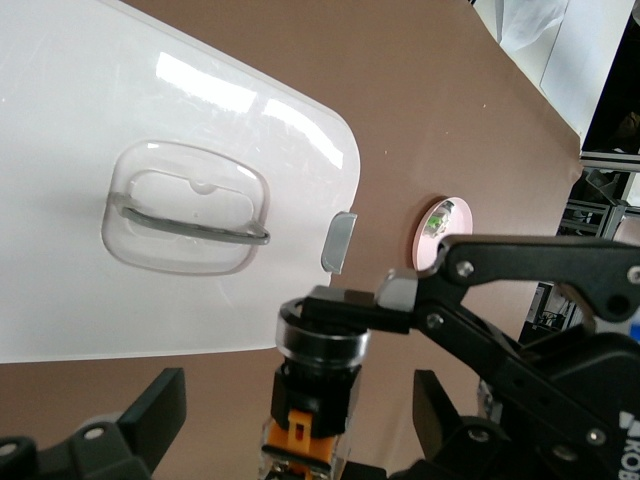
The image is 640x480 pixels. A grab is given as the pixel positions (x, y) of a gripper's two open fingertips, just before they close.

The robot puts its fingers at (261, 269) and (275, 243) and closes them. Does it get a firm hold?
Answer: No

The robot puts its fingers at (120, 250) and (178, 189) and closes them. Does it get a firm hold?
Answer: Yes

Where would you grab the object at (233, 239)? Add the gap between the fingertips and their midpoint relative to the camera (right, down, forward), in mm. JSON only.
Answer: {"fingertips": [[193, 246], [201, 212]], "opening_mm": 27, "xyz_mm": [-94, -11, 289]}

